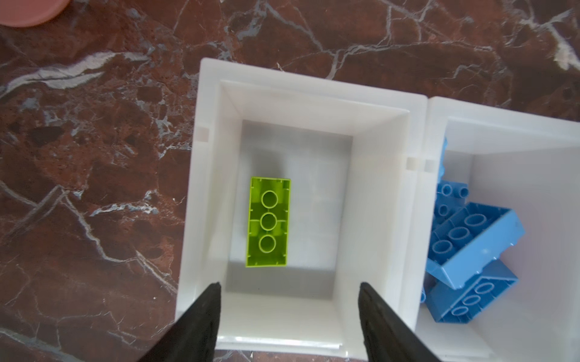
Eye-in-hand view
| required jaw opening for the lime green lego at 269,190 | 1.2 inches. |
| distance camera to the lime green lego at 269,190 | 6.2 inches. |
